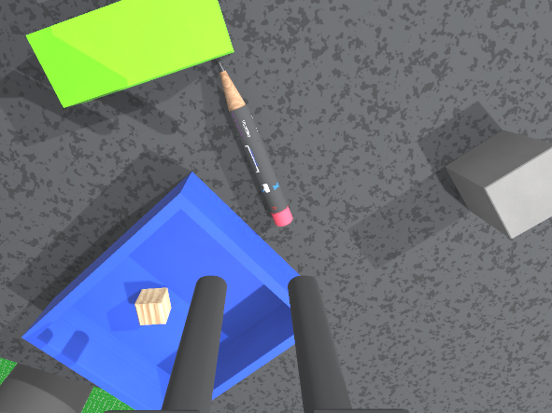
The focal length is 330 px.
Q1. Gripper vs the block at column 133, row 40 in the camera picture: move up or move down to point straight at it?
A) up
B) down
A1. A) up

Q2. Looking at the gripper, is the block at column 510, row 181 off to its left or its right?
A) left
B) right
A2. B) right

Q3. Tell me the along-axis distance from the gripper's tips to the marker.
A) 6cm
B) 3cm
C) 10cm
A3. C) 10cm

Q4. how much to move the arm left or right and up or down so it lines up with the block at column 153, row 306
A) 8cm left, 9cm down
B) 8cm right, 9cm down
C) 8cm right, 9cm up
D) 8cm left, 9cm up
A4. A) 8cm left, 9cm down

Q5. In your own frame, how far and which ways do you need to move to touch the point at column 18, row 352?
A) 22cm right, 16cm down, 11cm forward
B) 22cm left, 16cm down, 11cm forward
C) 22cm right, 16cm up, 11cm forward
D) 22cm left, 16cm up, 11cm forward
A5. B) 22cm left, 16cm down, 11cm forward

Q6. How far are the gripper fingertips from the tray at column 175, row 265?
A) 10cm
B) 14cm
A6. B) 14cm

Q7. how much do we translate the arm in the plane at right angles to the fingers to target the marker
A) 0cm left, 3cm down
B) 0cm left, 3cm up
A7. B) 0cm left, 3cm up

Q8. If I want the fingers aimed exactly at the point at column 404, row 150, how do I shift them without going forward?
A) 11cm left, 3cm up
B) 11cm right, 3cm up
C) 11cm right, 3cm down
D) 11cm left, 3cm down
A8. B) 11cm right, 3cm up

